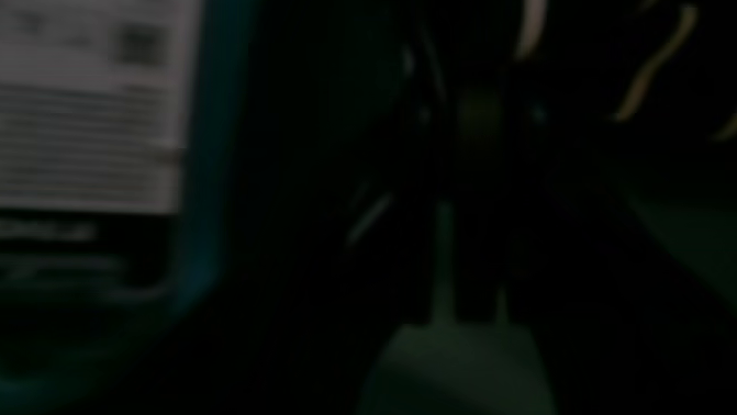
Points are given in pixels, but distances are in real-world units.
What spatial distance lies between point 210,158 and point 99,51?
0.092 feet

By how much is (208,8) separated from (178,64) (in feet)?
0.048

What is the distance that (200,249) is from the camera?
0.421 ft

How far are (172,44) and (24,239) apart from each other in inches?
1.64

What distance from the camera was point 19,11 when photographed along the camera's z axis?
111mm

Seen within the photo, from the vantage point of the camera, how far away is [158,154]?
0.381ft

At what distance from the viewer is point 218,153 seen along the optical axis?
0.129m

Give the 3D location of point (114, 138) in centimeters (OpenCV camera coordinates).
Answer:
(-4.4, -1.3, 11.5)

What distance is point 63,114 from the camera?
11.3cm

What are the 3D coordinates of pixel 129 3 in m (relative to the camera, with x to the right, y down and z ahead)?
(-0.042, -0.037, 0.114)

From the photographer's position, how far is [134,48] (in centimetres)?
11.4

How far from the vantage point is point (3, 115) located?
4.38 inches

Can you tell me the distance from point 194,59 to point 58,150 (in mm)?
28

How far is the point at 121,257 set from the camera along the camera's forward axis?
0.116 meters

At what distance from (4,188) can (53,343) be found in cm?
3.1

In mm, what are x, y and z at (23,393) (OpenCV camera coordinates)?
(-62, 34, 125)

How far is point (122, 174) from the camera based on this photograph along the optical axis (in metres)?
0.115

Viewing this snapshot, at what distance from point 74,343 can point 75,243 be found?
2.3 cm
